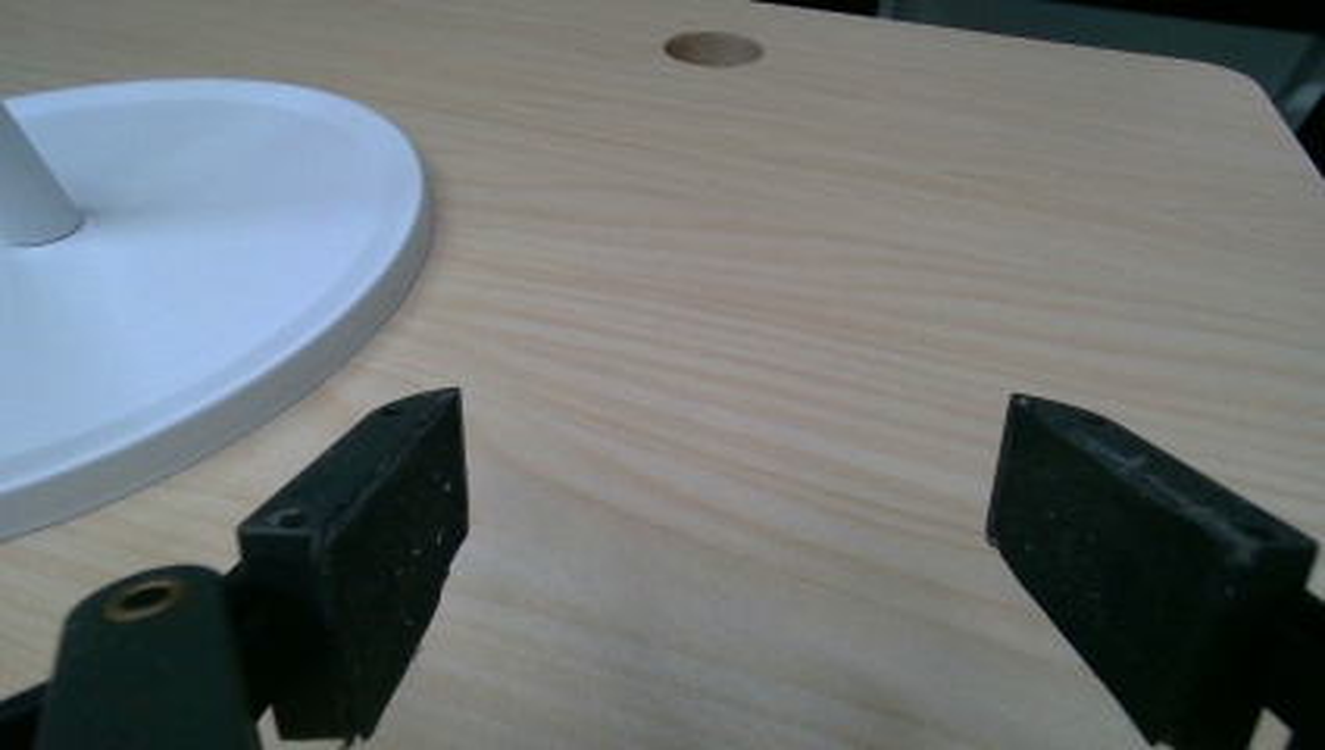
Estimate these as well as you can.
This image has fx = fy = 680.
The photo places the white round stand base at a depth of 7 inches.
